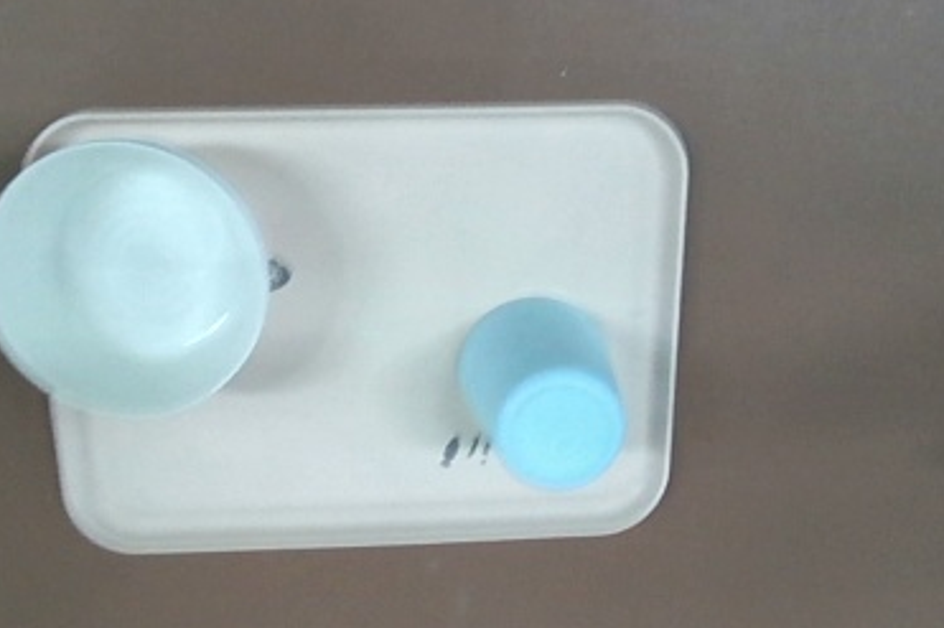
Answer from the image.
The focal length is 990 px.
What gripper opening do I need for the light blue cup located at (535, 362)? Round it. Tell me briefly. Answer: 6 centimetres
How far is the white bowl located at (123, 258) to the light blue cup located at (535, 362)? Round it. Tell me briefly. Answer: Around 19 centimetres.
